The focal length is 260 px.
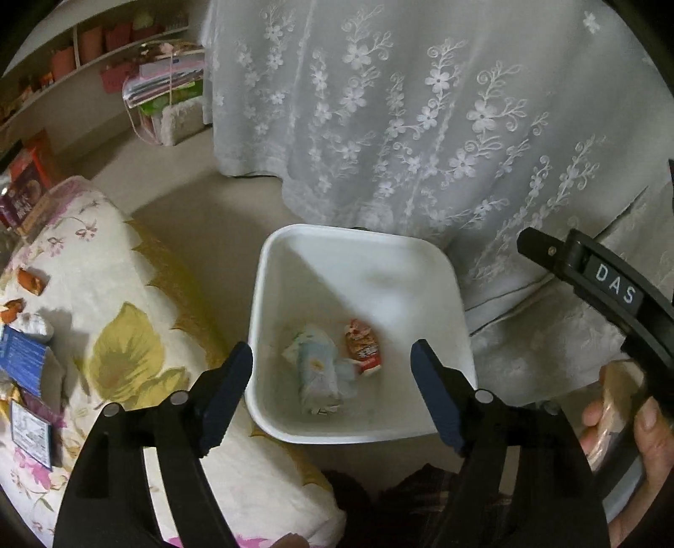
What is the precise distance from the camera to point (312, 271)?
0.352m

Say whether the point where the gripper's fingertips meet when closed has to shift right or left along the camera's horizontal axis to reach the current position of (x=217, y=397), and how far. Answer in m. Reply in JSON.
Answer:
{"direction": "left", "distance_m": 0.039}

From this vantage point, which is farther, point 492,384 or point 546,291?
point 492,384

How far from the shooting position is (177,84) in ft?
1.888

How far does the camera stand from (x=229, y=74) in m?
0.397

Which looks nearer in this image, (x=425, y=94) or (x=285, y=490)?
(x=285, y=490)

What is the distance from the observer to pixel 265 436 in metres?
0.185

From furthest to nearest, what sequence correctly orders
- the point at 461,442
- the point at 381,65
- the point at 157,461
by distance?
1. the point at 381,65
2. the point at 157,461
3. the point at 461,442

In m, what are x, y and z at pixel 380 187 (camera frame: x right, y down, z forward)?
(0.099, -0.190, 0.507)

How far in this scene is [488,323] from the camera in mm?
383

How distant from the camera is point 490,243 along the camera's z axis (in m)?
0.384

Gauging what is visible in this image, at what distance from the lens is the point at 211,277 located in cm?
52.5

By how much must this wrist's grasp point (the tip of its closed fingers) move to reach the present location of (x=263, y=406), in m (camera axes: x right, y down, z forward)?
(-0.056, 0.070, 0.061)

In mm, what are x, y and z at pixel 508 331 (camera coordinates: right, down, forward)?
(299, 89, 361)

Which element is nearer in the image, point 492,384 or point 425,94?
point 425,94

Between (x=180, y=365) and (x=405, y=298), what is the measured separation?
0.313 metres

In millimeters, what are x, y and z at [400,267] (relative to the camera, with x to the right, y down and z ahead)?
(92, -15, 342)

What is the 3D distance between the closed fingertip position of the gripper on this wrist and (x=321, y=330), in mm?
331

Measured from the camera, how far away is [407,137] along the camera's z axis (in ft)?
1.295

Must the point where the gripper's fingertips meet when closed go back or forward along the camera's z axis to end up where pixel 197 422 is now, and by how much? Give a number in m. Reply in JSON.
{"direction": "back", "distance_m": 0.065}

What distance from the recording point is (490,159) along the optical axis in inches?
9.56

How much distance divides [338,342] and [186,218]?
493 millimetres

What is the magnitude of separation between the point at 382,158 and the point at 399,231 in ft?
0.468

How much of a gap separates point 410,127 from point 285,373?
1.474ft

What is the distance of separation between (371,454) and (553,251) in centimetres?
45.5

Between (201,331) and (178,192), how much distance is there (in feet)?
1.922

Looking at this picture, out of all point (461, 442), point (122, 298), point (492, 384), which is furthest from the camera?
point (492, 384)
